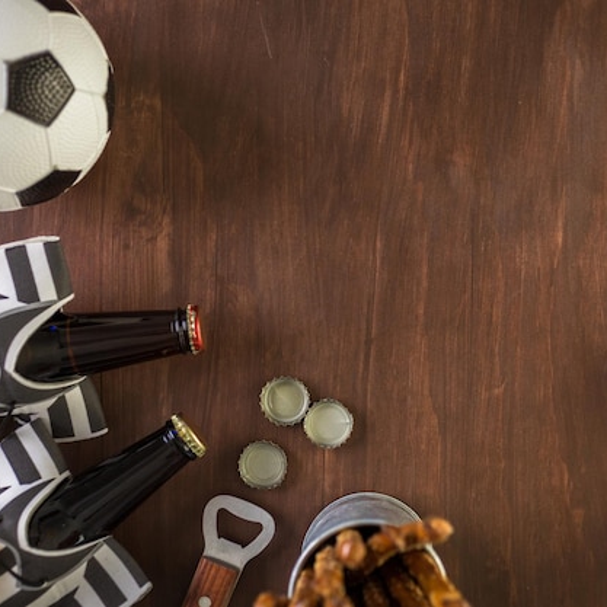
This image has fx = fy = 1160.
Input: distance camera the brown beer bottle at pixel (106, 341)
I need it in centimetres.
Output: 68.2 centimetres.
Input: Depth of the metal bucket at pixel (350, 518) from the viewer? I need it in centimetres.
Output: 66.7 centimetres.
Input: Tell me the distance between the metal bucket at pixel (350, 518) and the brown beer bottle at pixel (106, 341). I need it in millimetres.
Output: 176 millimetres.
